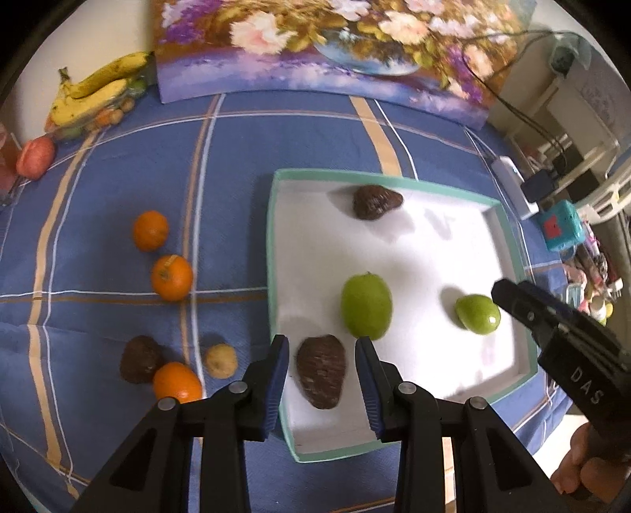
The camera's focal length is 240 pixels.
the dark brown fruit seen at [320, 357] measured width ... 0.032 m
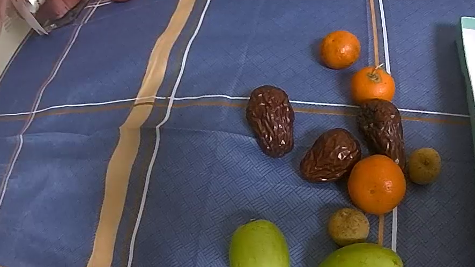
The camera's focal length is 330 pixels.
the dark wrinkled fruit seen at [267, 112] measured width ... 0.033 m
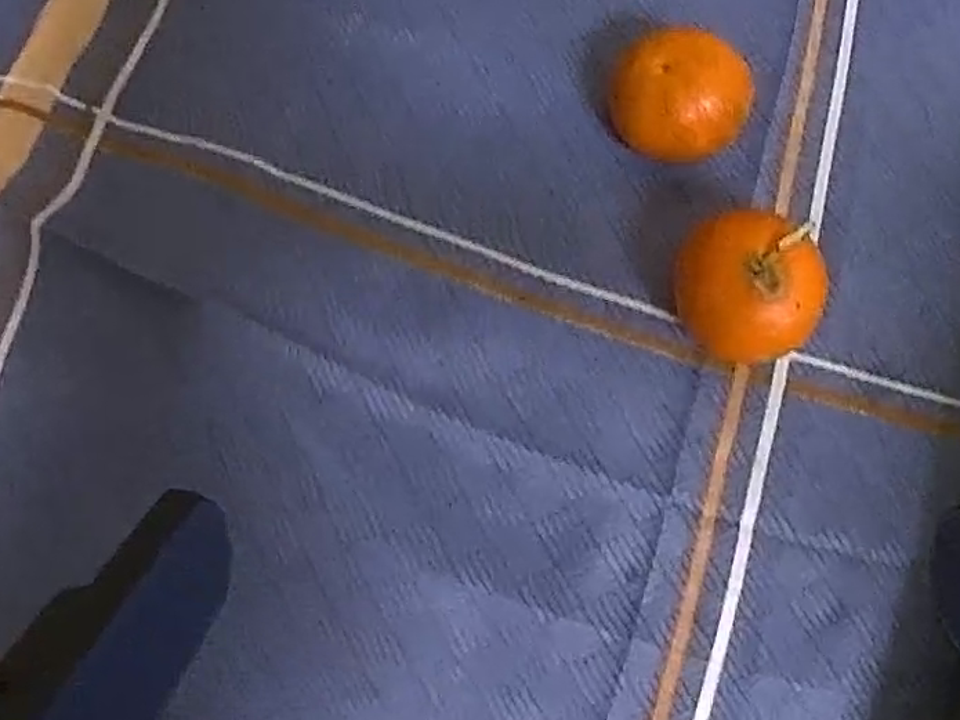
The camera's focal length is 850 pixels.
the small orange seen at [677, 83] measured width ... 0.035 m
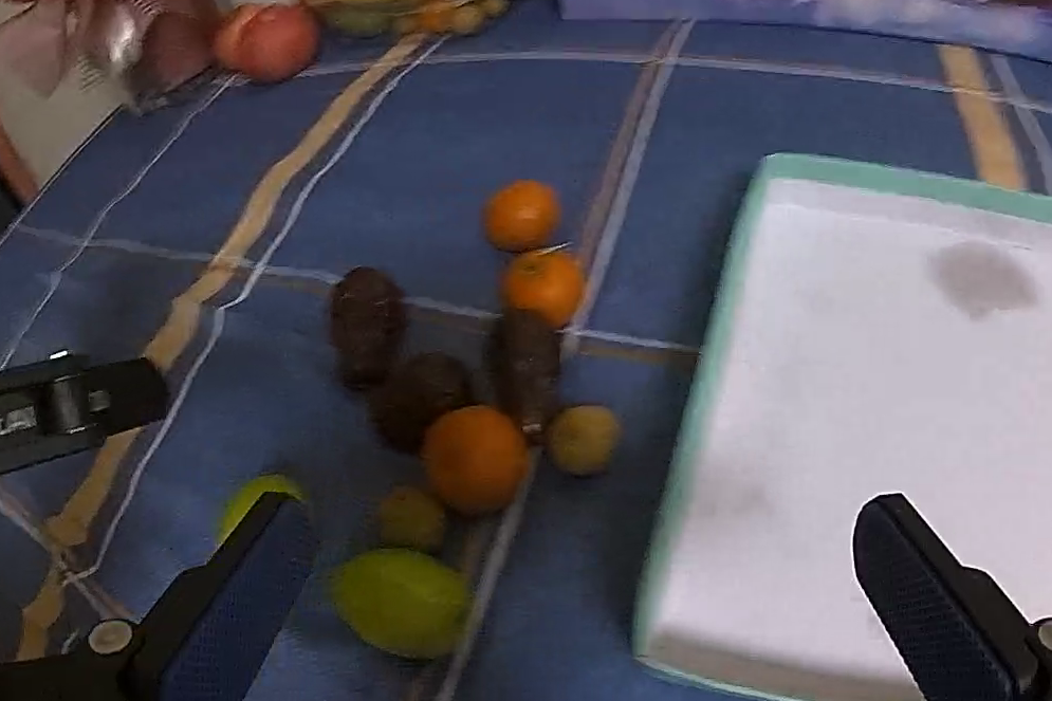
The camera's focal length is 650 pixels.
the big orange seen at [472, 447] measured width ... 0.037 m
